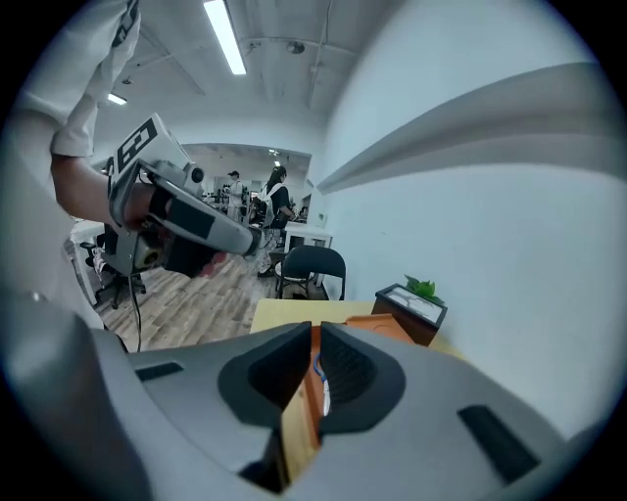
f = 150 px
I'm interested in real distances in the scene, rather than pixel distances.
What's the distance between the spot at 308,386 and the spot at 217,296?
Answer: About 1.63 m
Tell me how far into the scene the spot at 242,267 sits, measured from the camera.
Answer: About 2.23 m
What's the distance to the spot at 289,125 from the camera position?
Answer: About 2.59 m
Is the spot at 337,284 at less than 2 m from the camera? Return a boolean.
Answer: True
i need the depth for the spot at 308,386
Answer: About 0.25 m
